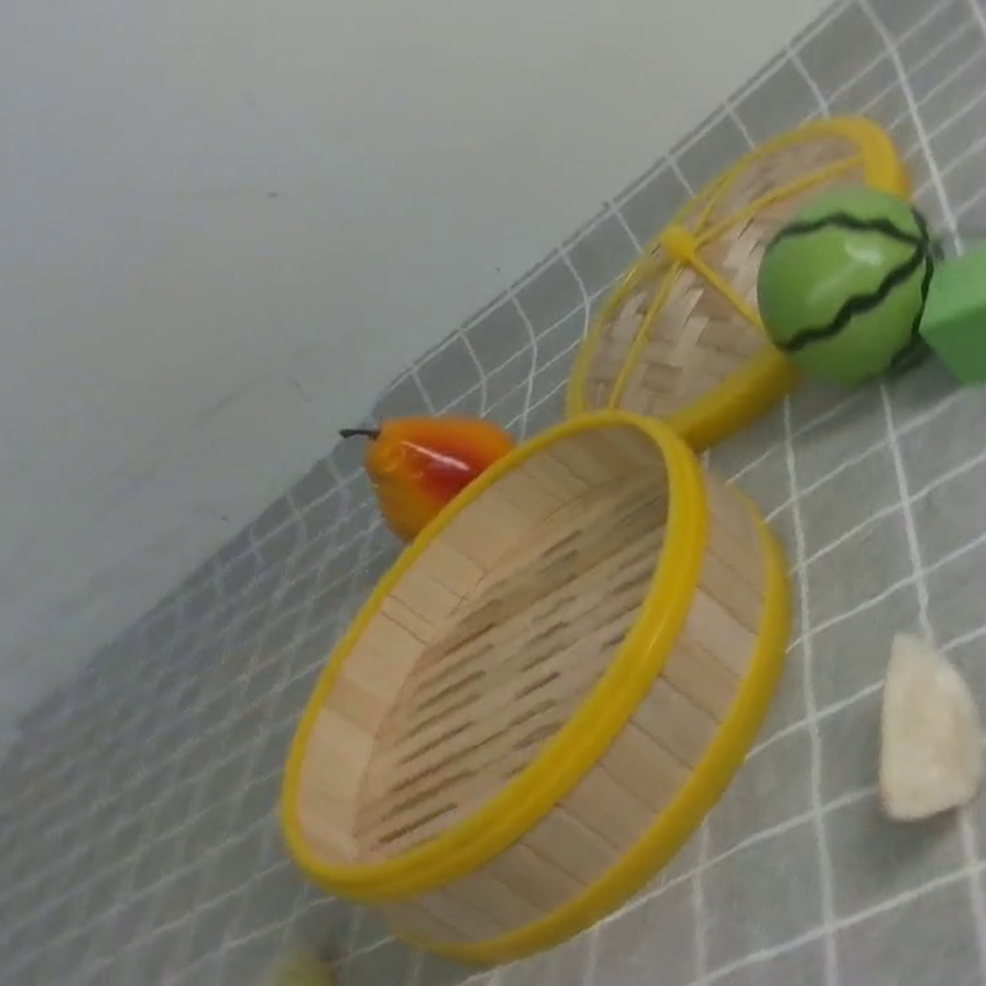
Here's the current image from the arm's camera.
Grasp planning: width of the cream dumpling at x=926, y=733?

3.2 cm

